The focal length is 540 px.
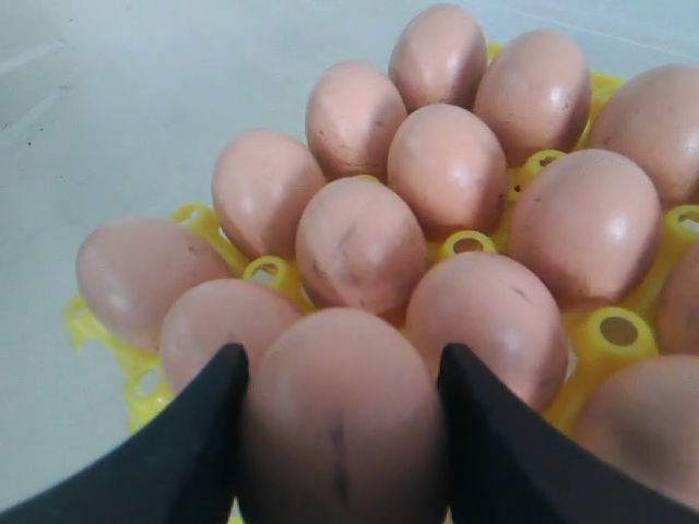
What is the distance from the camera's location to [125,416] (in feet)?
0.666

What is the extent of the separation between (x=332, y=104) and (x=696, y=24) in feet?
0.814

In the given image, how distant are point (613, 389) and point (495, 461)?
0.168 ft

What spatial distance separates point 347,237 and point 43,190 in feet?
0.745

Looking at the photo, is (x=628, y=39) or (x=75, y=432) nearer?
(x=75, y=432)

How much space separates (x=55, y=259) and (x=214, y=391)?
0.207 m

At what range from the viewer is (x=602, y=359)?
0.140 metres

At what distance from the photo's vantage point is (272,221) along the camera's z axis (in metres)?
0.181

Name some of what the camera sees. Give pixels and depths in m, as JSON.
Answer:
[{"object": "held egg", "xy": [344, 438], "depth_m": 0.083}]

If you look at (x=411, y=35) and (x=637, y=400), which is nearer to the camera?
(x=637, y=400)

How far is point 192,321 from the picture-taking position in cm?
13.6

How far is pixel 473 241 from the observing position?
171 millimetres

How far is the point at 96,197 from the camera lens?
0.290 metres

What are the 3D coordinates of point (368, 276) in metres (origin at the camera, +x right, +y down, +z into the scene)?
(0.006, 0.010, 0.150)

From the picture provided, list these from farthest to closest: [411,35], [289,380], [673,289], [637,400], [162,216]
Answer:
[162,216] → [411,35] → [673,289] → [637,400] → [289,380]

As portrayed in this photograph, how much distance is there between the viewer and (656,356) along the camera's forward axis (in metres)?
0.130

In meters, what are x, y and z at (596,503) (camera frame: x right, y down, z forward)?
(0.029, 0.031, 0.064)

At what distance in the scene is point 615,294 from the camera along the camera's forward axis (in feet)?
0.491
